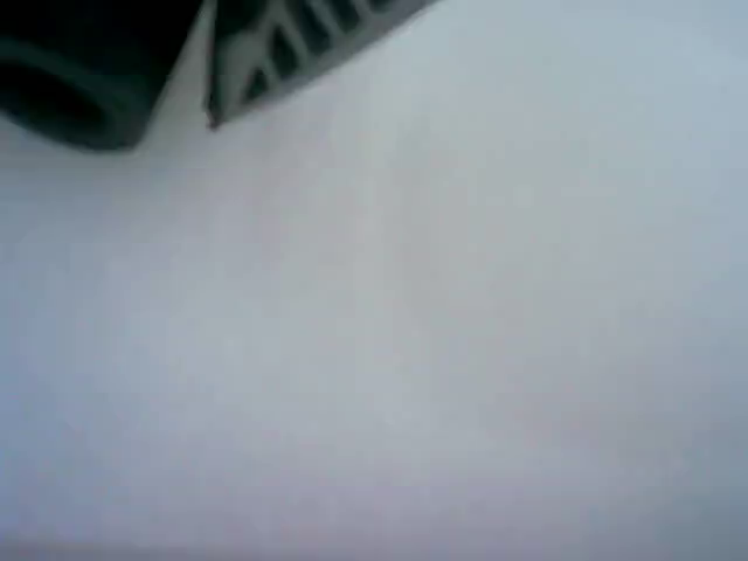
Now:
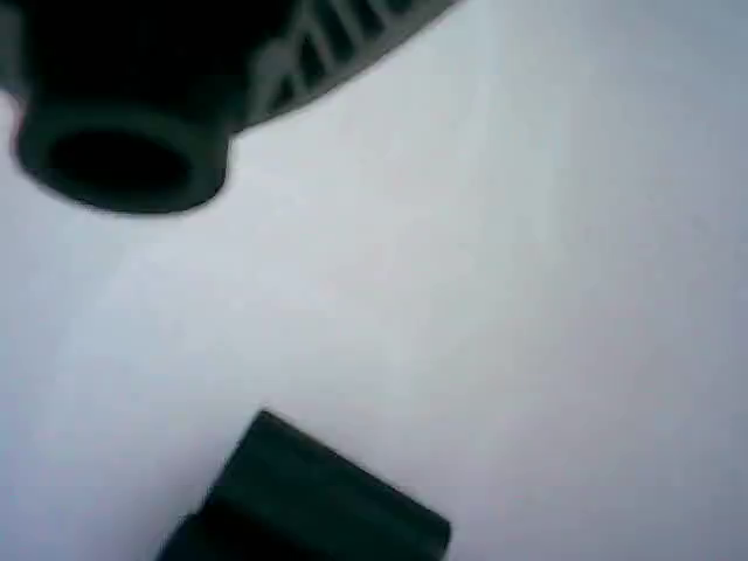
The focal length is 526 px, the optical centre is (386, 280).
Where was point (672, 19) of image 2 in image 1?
out of view
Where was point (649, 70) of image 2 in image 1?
out of view
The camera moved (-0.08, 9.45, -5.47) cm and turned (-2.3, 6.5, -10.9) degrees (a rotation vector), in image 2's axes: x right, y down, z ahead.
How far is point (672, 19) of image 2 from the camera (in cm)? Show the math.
Same point in image 1: out of view, so can't triangulate
Estimated depth ≈ 18.9 cm
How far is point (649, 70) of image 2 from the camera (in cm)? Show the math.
Same point in image 1: out of view, so can't triangulate
Estimated depth ≈ 19.4 cm
